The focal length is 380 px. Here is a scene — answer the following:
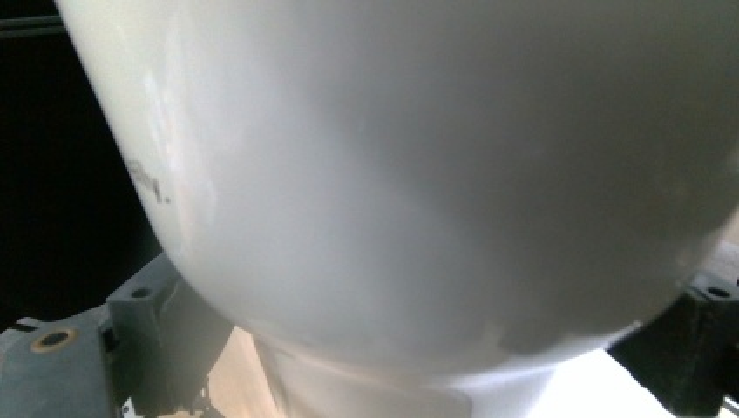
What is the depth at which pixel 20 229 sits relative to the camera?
3.475 feet

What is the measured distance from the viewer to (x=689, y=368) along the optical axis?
0.07 metres

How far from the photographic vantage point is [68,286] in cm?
119.8

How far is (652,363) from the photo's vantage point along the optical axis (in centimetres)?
7.2

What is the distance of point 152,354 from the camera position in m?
0.07

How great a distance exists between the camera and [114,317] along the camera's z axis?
0.07 m

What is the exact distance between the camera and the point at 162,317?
6.6cm

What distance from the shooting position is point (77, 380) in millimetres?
54

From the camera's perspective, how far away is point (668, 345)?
0.07 meters
